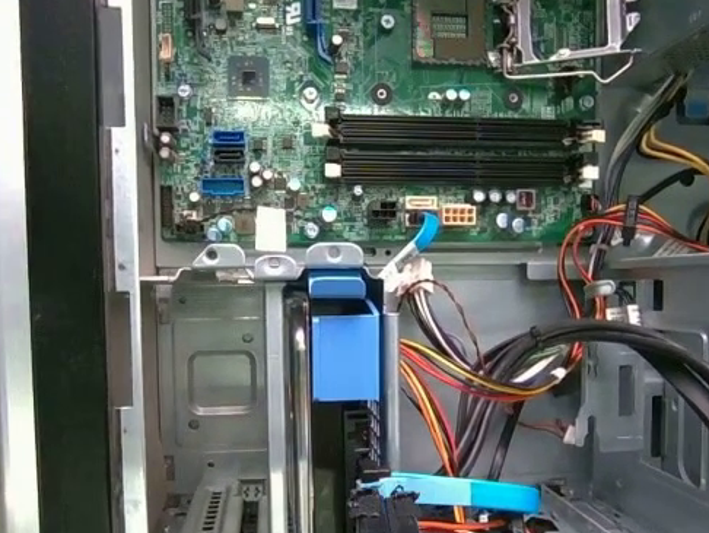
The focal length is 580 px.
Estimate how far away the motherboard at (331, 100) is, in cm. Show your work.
True span ≈ 24.1 cm
Edges: (155, 100), (595, 100)
Span in pixels = 595 - 155 = 440 px
Distance from the camera = focal length · true span / span in pixels = 580 · 24.1 / 440 = 31.8 cm
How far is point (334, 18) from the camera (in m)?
0.31
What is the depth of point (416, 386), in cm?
26.7
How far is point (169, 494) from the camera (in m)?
0.32
